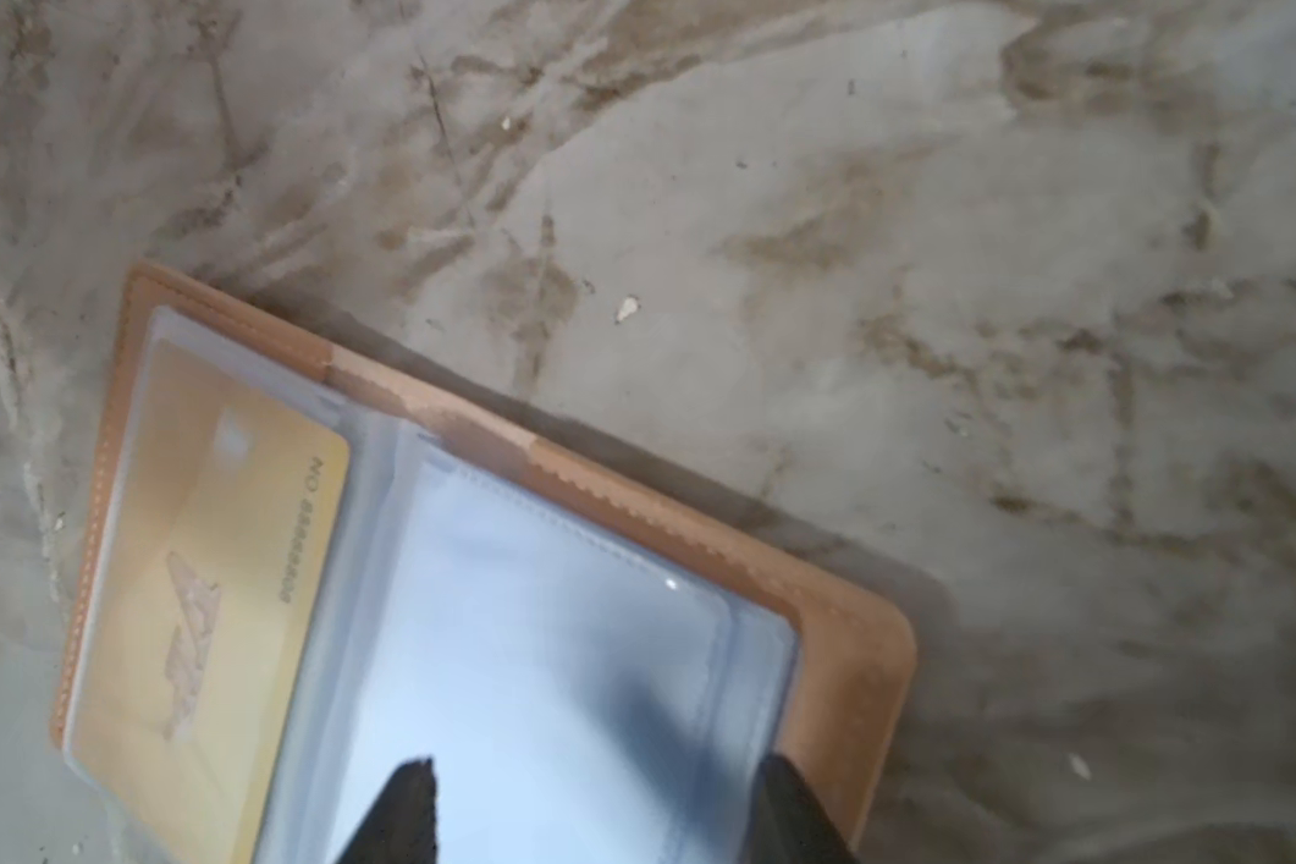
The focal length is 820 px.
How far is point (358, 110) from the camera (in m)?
0.151
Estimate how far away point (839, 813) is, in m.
0.102
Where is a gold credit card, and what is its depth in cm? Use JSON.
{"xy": [231, 472], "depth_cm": 15.0}
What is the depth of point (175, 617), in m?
0.157
